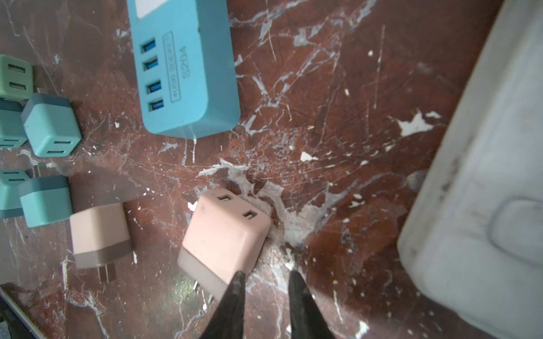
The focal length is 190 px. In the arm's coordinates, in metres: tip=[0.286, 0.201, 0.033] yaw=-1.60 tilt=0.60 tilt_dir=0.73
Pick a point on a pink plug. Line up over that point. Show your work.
Pink plug: at (226, 234)
Where the gripper would land: (279, 257)
Error right in the picture ≈ -0.020 m
Error up in the picture ≈ 0.018 m
Picture right, in the arm's axes = (cos(yaw), sin(yaw)) = (cos(-1.60), sin(-1.60)) = (-0.029, -1.000)
Picture up, in the arm's axes = (-sin(yaw), cos(yaw)) = (1.000, -0.029)
Move = error right × picture right + error up × picture up = -0.020 × (-0.029, -1.000) + 0.018 × (1.000, -0.029) = (0.019, 0.019) m
Goal = tip + move = (0.286, 0.201) + (0.019, 0.019) = (0.305, 0.220) m
Length of the move = √(0.019² + 0.019²) = 0.027 m
Lined up before moving (within 0.02 m)? 0.027 ≥ 0.02, so no
